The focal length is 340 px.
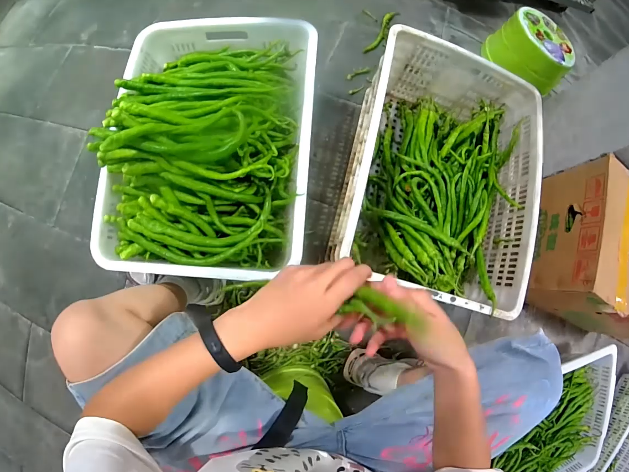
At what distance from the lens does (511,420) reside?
0.408 m

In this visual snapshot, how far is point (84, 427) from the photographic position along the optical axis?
239mm

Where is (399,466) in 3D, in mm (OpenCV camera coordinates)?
(131, 329, 400)

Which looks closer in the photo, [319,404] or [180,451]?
[180,451]

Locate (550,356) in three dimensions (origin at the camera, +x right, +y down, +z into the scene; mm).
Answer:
(418, 193, 457)

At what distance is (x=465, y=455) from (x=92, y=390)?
0.457 m

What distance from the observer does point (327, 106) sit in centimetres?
87.9

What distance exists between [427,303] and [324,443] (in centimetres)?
27.9

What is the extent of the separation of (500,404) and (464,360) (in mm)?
229

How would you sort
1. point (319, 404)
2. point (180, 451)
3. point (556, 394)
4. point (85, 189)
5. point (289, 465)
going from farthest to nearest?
1. point (85, 189)
2. point (319, 404)
3. point (556, 394)
4. point (180, 451)
5. point (289, 465)

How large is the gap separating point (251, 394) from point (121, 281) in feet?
1.802

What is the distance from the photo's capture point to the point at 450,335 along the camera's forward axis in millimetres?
299

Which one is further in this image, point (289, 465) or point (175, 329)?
point (175, 329)

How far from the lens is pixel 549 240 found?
65.6 cm

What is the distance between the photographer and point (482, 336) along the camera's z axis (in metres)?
0.852

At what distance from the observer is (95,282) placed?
0.776 meters

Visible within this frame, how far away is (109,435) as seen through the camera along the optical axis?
240 millimetres

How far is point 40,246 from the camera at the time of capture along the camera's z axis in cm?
77.4

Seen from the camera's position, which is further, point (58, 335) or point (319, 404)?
point (319, 404)

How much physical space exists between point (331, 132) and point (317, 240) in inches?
11.42

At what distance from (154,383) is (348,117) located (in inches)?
31.33

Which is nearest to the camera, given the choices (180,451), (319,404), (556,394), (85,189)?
(180,451)

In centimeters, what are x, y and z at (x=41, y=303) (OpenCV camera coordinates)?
(-83.0, 18.2, 77.4)
